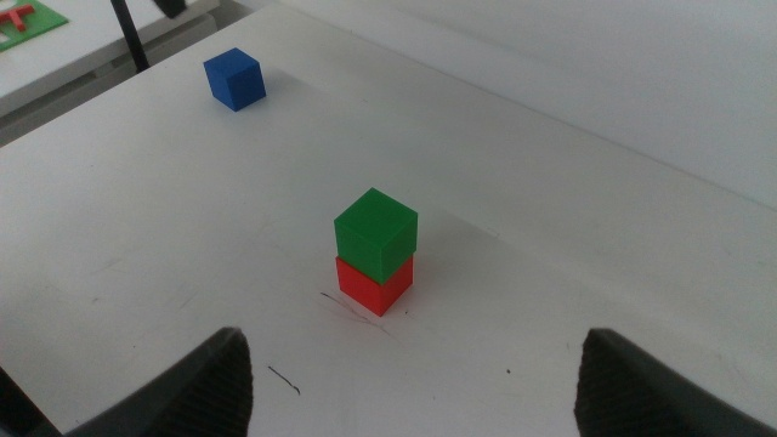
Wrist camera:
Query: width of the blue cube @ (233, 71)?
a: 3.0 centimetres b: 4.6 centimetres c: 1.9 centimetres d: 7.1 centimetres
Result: d: 7.1 centimetres
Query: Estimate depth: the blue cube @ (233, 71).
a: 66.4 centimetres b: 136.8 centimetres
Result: a: 66.4 centimetres
